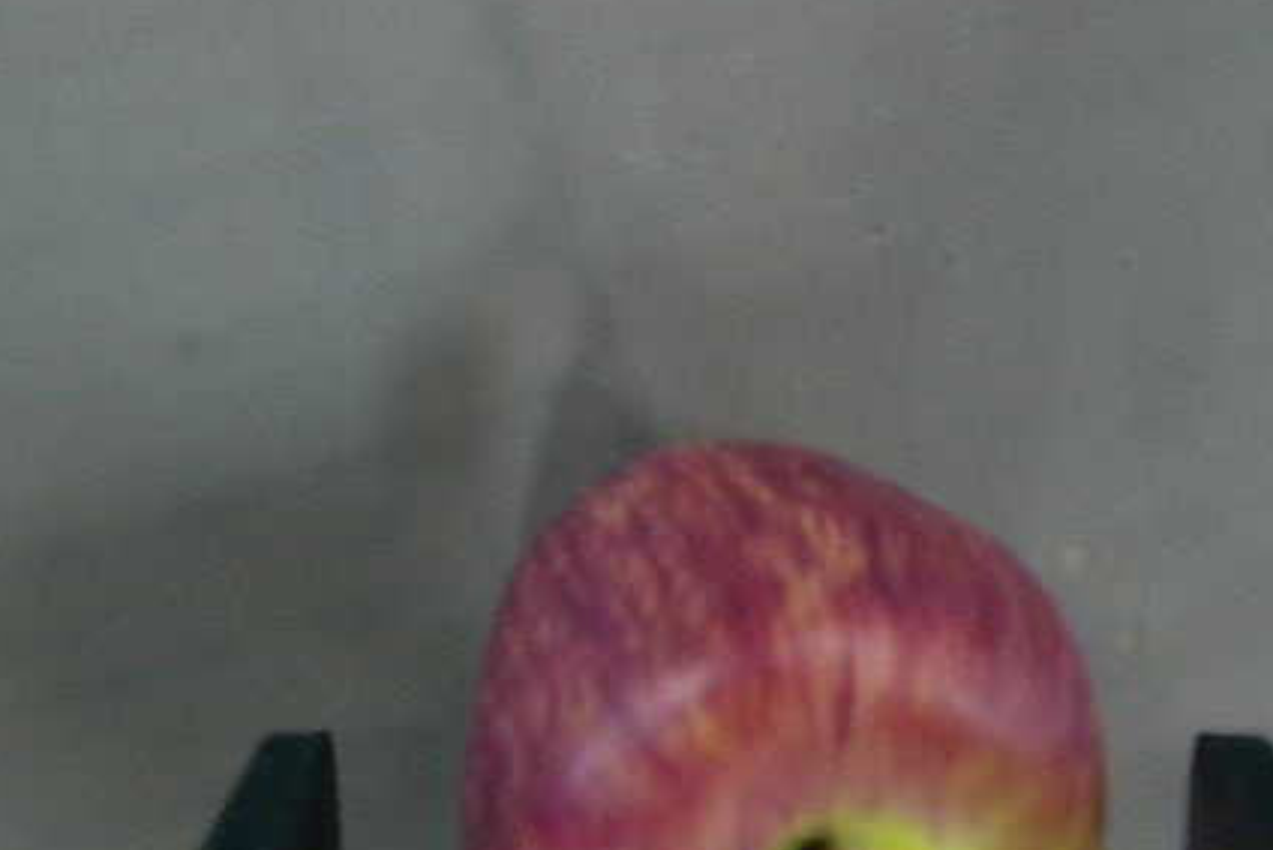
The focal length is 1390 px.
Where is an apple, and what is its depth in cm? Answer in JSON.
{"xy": [791, 758], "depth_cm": 12.8}
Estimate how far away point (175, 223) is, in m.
0.185
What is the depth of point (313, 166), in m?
0.184
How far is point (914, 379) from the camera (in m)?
0.192
